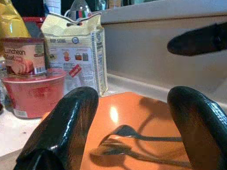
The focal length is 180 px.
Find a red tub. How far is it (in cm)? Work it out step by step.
Position in the image: (34, 91)
Edge pixels: (33, 76), (39, 117)
Apparent size = √((39 - 33)² + (117 - 76)²) = 41 px
Physical size ≈ 6.7 cm
Depth = focal length × physical size / apparent size = 180 × 6.7 / 41 = 29.4 cm
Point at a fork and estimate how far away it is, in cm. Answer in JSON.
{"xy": [118, 150], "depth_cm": 20.7}
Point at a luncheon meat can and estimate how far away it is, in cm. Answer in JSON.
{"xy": [23, 55], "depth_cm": 28.0}
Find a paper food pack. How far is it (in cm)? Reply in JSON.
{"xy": [76, 52], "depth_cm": 32.1}
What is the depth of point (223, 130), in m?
0.061
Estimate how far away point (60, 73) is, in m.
0.316
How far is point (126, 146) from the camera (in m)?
0.213
